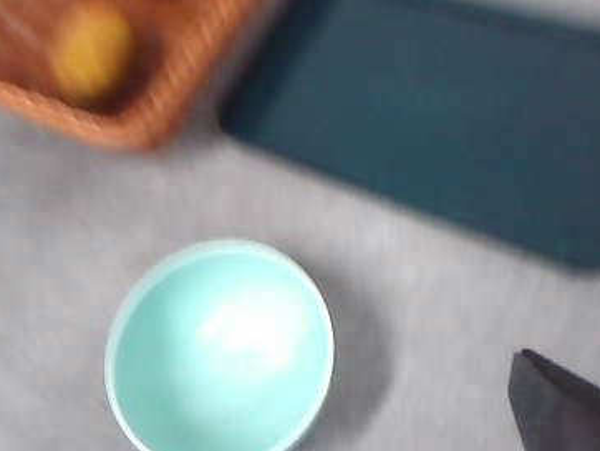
Of the golden fruit located at (95, 50) and the bowl located at (217, 357), the more distant from the viewpoint is the golden fruit.
Point (67, 209) sits 502 mm from the camera.
Looking at point (234, 65) and point (322, 236), the one further back is point (234, 65).
As far as I can tell, point (101, 135) is 450 mm from the camera.
